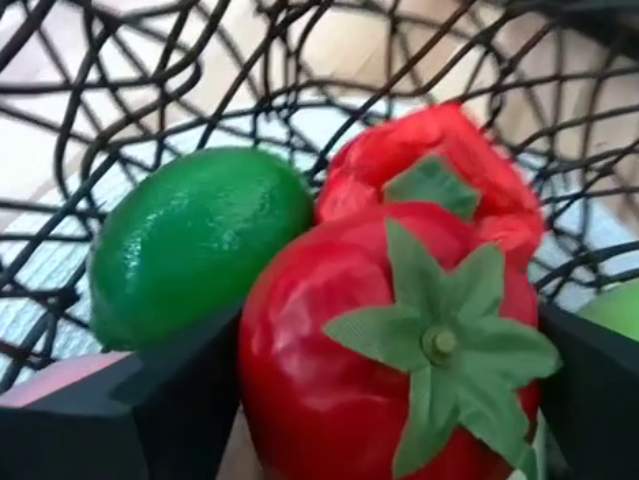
Name the horizontal side of the red pepper, as seen in the picture, where the gripper is.
Left.
Does the distance from the fingertips to the green leafy cap at (369, 344), in a straight line, come to more than 2 cm?
Yes.
With the green leafy cap at (369, 344) as the reference, is the red pepper down or up on screen?
Up.
In comparison to the green leafy cap at (369, 344), how is the red pepper placed relative to the camera: farther or closer?
Farther.
